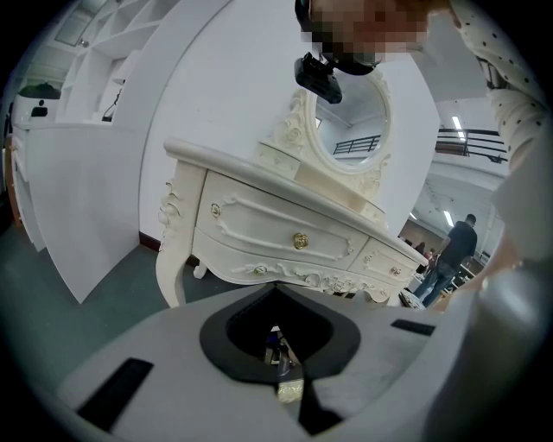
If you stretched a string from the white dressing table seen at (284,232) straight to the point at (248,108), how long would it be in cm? Around 60.6 cm.
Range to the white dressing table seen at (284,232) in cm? Around 24.0 cm.
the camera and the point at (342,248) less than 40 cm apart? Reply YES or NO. YES.
